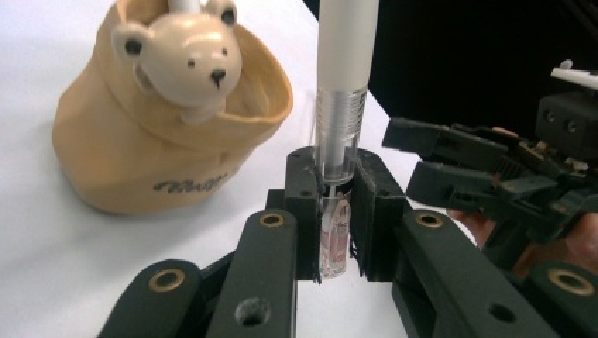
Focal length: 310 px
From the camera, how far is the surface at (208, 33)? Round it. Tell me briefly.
Around 8cm.
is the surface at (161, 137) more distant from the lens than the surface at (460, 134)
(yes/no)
no
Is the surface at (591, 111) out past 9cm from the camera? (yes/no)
yes
